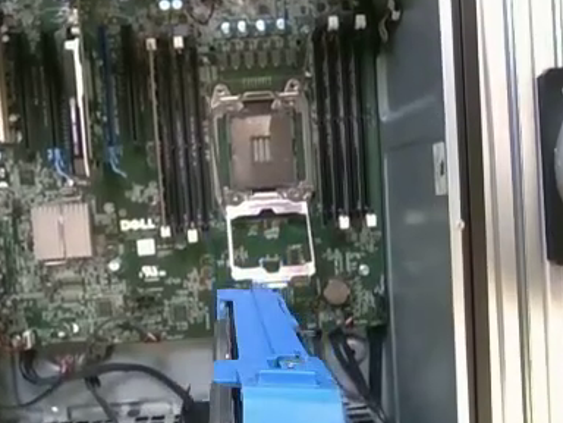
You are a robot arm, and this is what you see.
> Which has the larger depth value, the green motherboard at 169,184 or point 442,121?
The green motherboard at 169,184
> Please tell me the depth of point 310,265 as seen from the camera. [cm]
45.5 centimetres
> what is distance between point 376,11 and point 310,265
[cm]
19.7 centimetres
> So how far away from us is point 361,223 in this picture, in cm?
46.3 centimetres
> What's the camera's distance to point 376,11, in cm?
45.5 centimetres
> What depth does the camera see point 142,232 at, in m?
0.443 metres
